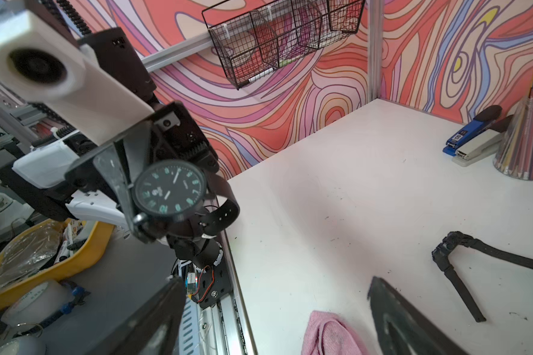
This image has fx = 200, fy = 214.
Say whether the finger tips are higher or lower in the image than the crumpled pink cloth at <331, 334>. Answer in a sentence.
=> The finger tips are higher in the image.
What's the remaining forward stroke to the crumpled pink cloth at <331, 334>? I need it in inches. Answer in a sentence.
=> Along where the gripper points, the separation between its tips and the crumpled pink cloth at <331, 334> is 4.1 in.
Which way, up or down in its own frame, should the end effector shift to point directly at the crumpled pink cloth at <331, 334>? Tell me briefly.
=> The gripper should go down.
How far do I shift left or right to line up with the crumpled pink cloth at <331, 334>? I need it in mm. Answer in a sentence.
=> To be in line with the crumpled pink cloth at <331, 334>, the fingertips should slide 75 mm right.
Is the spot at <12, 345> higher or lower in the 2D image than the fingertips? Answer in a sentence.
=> In the 2D image, the spot at <12, 345> appears lower than the fingertips.
